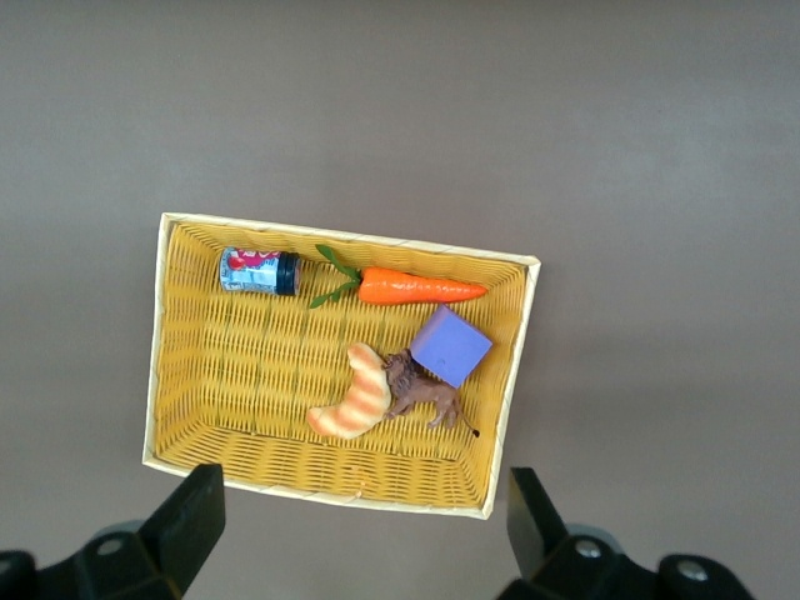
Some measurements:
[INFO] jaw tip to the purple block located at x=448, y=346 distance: 343 mm
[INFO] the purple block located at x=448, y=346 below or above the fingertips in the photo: Above
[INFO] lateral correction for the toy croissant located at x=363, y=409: Left
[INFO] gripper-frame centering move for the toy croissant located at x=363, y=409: 30 mm to the left and 104 mm down
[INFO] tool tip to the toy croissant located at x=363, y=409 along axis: 369 mm
